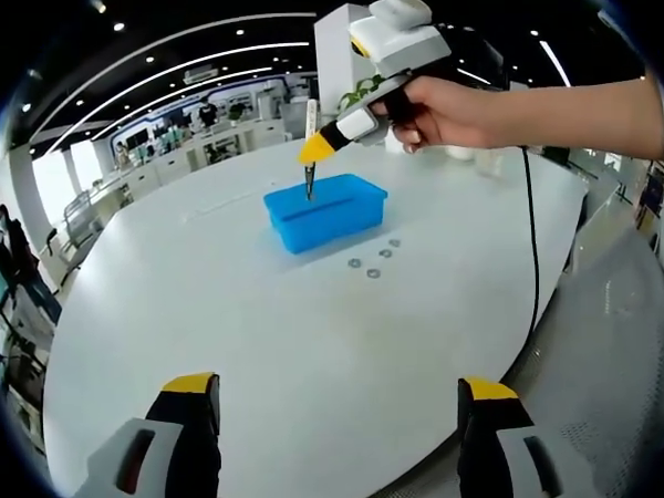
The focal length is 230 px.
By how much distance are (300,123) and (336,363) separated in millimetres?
2668

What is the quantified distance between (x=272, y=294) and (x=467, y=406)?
0.241m

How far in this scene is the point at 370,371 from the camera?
0.612 feet

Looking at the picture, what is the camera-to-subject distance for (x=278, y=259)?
1.072 feet

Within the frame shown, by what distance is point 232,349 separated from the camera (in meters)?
0.214

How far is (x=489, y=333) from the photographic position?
195 millimetres

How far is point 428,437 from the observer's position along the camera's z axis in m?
0.128

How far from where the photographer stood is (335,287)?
10.80 inches

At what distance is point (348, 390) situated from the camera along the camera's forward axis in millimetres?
174

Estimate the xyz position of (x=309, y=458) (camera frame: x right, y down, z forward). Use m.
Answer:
(-0.020, 0.160, 0.126)

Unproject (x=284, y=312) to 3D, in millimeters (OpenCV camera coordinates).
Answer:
(-53, 70, 250)

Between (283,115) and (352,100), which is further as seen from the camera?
(283,115)

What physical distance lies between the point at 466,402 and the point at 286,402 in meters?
0.153

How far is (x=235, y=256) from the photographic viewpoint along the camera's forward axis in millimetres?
344

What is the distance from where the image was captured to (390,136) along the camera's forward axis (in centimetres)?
73.9

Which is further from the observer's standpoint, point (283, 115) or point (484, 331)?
point (283, 115)

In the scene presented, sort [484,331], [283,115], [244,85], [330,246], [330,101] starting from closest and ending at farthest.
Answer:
[484,331] → [330,246] → [283,115] → [330,101] → [244,85]

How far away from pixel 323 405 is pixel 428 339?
0.389ft

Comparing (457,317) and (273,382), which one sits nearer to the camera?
(273,382)

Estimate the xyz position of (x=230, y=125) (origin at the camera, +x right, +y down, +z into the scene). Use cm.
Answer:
(-182.5, -223.8, 351.0)

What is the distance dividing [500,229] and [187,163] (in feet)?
8.839

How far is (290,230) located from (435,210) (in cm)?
27.1

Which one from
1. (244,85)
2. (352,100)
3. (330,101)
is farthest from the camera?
(244,85)
